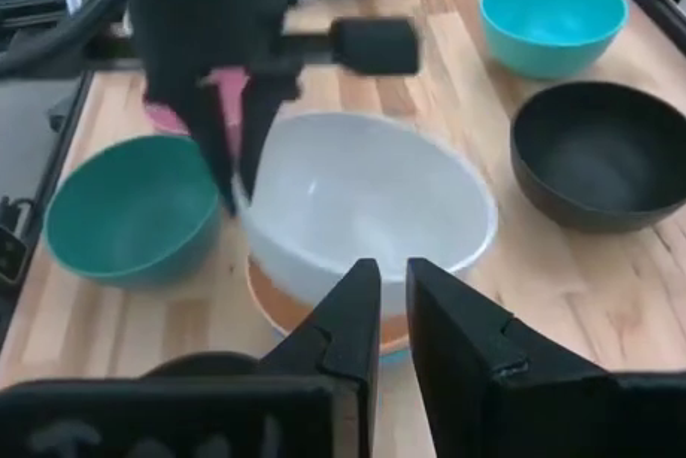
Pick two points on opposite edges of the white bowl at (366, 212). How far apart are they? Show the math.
Real size: about 13.5 cm
Edges: (240, 215), (492, 240)
Size in the image = sqrt((492 - 240)^2 + (240 - 215)^2) = 253 px
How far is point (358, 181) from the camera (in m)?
0.33
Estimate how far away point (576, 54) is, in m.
0.48
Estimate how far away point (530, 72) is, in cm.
52.4
